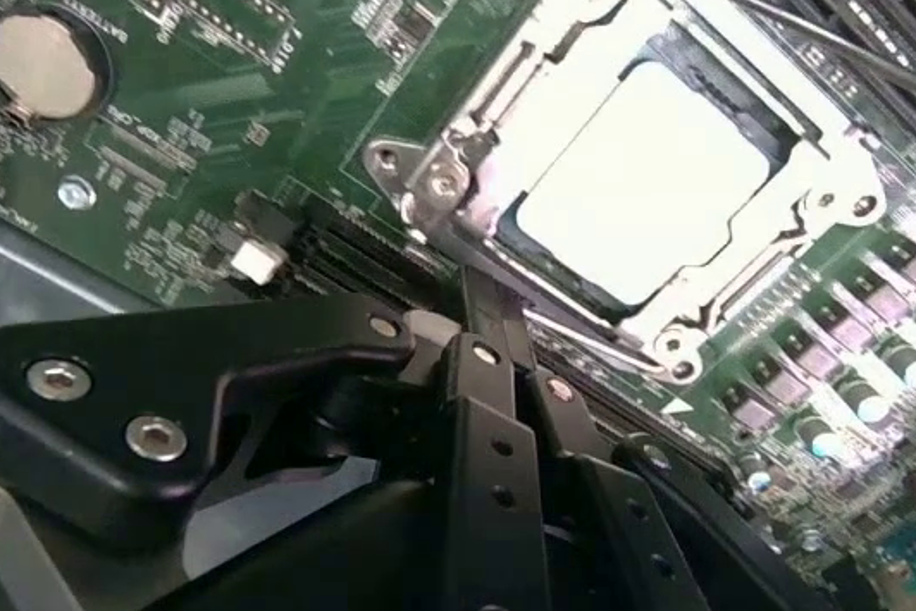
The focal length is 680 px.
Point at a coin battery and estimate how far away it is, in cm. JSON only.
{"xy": [43, 64], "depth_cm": 13.3}
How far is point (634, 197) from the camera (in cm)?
14.7
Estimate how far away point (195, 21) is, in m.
0.135
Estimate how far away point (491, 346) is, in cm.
12.6
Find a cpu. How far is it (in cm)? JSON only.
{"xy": [646, 176], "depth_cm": 14.4}
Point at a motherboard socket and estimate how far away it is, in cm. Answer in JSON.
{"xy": [439, 167], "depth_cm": 14.5}
